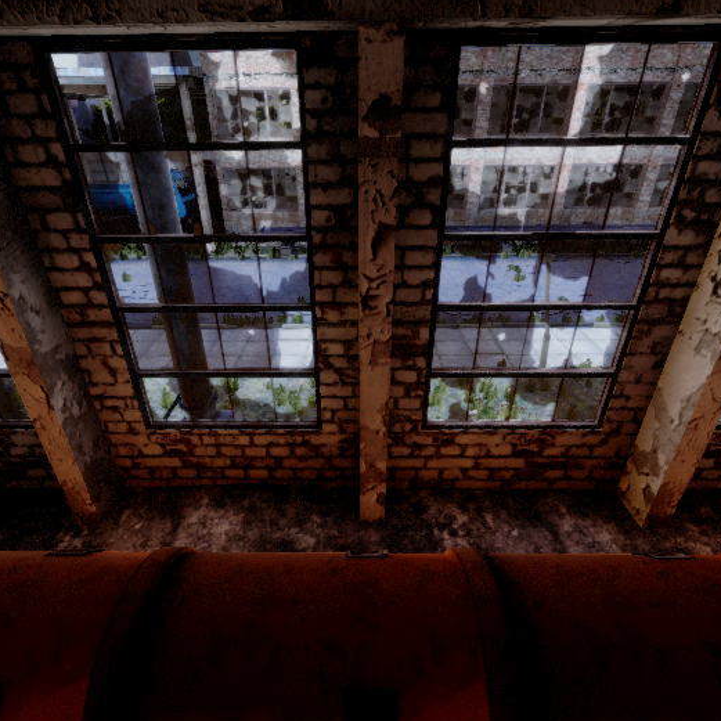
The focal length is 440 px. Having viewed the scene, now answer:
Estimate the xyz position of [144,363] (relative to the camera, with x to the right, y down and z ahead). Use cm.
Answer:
(-641, 10, 1294)

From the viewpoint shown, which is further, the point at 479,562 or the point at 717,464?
the point at 717,464

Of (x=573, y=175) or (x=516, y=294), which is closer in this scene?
(x=516, y=294)

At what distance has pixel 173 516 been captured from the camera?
23.1 ft

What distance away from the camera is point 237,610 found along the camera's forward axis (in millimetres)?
3625

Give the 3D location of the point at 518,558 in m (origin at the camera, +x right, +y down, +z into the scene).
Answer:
(1.54, 1.94, 4.32)

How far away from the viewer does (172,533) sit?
678 centimetres

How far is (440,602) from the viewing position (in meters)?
3.71

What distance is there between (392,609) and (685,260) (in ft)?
18.6

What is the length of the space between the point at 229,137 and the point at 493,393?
19577 mm

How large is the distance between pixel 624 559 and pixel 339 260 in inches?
181

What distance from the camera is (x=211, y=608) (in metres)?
3.64

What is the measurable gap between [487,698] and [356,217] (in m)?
5.01

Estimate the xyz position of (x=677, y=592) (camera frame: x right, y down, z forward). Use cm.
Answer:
(272, 201, 382)

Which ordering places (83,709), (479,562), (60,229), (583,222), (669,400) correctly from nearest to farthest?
1. (83,709)
2. (479,562)
3. (60,229)
4. (669,400)
5. (583,222)

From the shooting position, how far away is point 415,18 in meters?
3.91

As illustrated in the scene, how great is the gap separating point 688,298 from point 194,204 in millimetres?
26182

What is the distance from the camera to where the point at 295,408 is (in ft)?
34.5

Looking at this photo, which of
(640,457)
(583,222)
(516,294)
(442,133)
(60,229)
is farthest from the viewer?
(583,222)

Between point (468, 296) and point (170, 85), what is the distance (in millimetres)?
22914

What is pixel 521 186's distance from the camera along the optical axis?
33.6 metres

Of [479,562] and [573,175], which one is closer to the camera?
[479,562]

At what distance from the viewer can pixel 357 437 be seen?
7249mm
